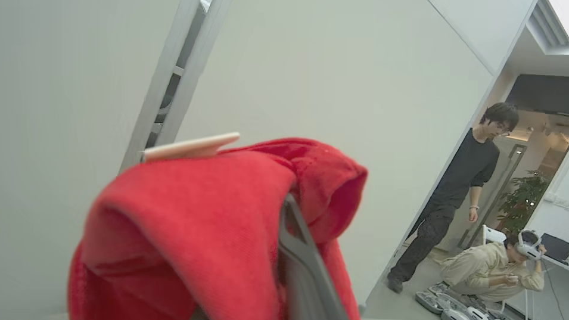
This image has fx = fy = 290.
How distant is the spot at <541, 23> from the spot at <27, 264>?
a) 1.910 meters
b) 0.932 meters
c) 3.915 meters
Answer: c) 3.915 meters
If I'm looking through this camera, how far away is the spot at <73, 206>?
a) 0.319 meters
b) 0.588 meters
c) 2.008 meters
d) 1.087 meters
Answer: b) 0.588 meters
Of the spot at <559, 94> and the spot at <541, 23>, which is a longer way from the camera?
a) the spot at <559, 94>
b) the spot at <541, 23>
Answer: a) the spot at <559, 94>
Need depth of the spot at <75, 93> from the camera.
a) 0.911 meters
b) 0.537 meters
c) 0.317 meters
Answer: b) 0.537 meters
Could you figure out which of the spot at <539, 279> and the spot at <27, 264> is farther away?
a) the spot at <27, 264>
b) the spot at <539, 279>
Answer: b) the spot at <539, 279>
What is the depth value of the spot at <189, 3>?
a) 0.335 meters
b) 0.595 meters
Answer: b) 0.595 meters
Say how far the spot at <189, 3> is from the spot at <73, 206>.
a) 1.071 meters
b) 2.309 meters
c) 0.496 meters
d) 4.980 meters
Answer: c) 0.496 meters
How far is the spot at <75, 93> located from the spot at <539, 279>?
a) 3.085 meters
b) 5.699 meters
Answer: a) 3.085 meters
